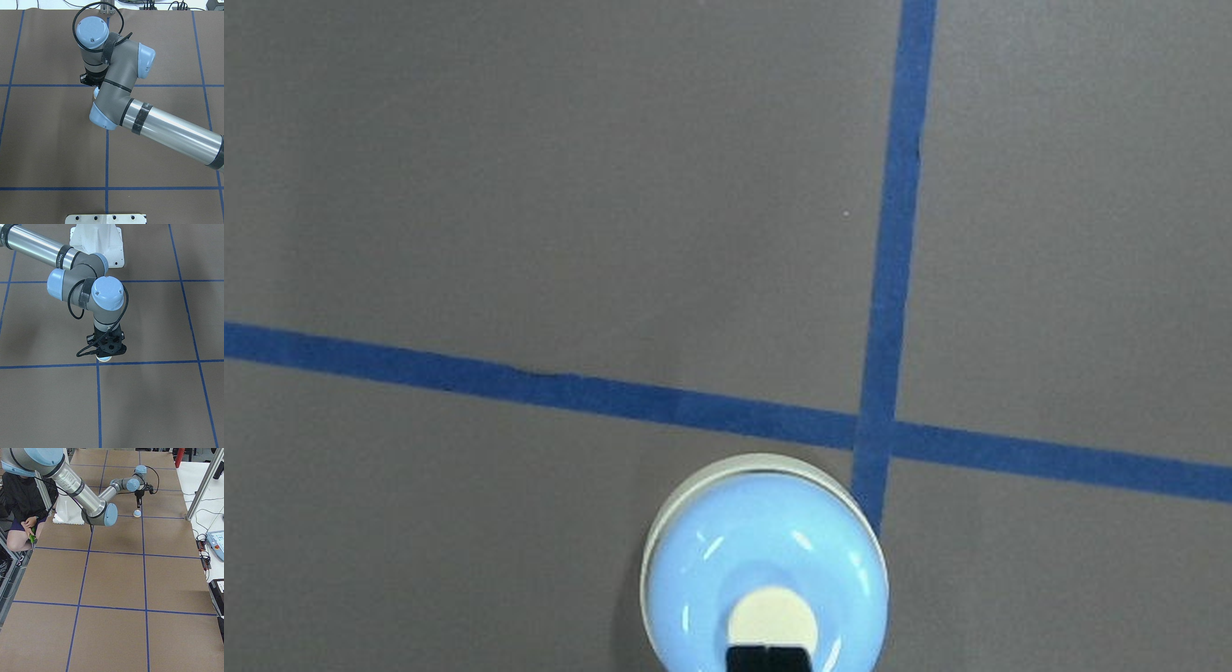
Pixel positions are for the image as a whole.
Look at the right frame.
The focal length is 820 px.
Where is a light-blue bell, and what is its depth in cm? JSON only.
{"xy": [764, 581], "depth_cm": 18.5}
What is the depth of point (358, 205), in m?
0.23
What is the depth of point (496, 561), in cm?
22.4
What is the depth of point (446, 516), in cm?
22.5
